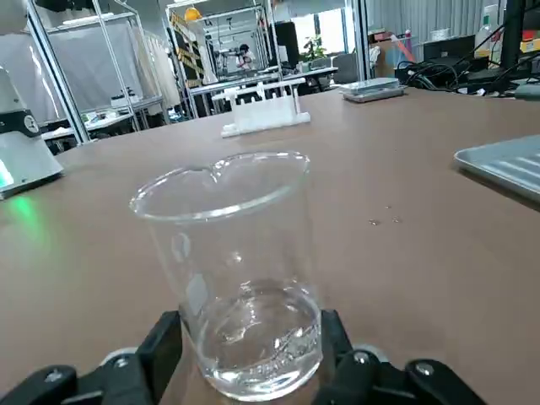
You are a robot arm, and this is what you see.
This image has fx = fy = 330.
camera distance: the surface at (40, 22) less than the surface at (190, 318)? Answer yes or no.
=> No.
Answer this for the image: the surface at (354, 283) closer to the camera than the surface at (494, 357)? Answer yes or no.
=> No.
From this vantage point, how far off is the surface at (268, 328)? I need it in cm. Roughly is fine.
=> 15 cm.
